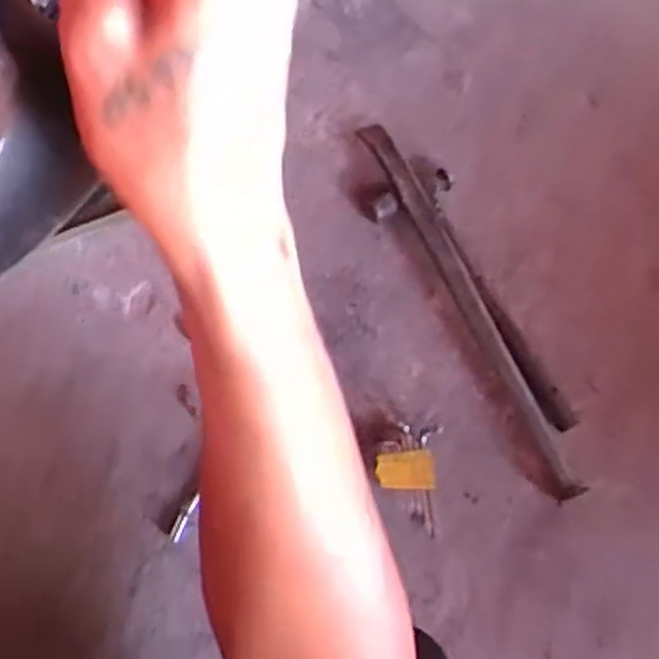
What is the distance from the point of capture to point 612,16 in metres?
1.04

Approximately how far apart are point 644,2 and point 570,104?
16.6 centimetres

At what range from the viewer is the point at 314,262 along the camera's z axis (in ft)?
3.06

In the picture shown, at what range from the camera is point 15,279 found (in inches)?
34.04

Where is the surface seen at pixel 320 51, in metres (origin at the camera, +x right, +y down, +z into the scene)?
(-0.012, -0.389, 1.011)

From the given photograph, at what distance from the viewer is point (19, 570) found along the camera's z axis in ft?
2.63

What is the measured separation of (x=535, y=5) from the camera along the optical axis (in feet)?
3.62

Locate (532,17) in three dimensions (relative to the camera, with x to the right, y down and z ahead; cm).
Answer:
(30.2, -46.8, 110.4)

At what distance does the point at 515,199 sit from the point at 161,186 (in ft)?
2.68

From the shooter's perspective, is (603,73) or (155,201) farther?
(603,73)

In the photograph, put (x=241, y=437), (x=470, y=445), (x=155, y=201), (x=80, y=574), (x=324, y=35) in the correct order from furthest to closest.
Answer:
1. (x=324, y=35)
2. (x=470, y=445)
3. (x=80, y=574)
4. (x=241, y=437)
5. (x=155, y=201)

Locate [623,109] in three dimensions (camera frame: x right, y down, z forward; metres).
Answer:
(0.390, -0.294, 1.002)

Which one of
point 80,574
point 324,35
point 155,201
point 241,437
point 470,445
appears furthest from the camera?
point 324,35

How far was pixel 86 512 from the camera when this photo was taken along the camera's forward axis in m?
0.81

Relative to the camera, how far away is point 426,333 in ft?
3.00

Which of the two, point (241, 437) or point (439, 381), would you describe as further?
point (439, 381)

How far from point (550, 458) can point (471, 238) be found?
299 mm

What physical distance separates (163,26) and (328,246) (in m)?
0.73

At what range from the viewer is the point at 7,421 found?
2.744 feet

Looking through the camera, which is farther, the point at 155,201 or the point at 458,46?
the point at 458,46

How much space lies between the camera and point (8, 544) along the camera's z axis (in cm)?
80.8

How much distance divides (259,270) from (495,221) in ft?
2.56

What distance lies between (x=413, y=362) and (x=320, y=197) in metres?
0.24
